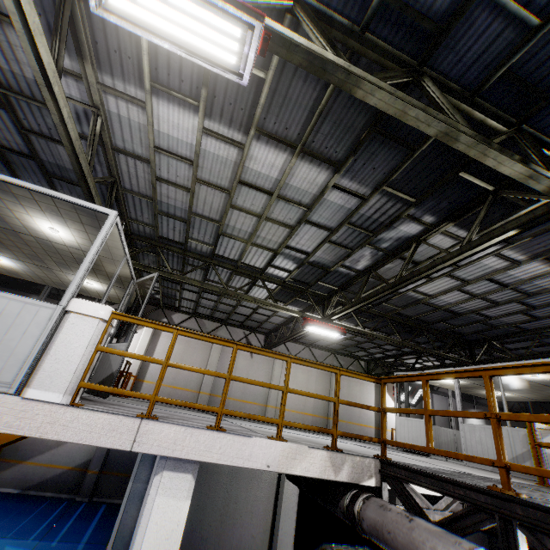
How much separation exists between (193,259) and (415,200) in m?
7.57

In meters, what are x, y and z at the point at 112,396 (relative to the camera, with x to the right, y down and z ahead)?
(-5.87, 4.38, 9.91)

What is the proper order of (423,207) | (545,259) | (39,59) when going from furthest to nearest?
(545,259)
(423,207)
(39,59)

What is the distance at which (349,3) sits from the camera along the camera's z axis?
3.44m

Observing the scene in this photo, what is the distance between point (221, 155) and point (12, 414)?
533 centimetres

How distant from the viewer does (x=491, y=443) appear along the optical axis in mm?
8195

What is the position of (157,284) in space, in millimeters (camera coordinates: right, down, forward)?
(-5672, 478, 13297)

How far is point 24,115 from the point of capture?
5789 millimetres

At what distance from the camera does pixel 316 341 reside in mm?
17141

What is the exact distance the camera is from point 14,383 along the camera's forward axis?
350 cm

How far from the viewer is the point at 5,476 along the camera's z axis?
11.4m

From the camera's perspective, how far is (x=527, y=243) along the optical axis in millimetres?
6609

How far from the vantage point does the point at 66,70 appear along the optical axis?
15.5 feet

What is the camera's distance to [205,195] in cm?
704

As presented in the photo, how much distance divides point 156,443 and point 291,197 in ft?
17.8

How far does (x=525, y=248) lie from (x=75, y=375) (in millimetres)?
9620

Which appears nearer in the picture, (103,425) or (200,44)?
(200,44)

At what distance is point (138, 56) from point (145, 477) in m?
8.63

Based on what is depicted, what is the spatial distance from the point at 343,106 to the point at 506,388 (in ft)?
42.4

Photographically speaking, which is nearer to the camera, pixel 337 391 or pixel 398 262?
pixel 337 391

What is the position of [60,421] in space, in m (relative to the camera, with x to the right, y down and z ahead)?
(-2.73, 1.86, 3.50)

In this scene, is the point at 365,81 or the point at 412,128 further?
the point at 412,128

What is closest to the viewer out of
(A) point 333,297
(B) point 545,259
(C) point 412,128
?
(C) point 412,128
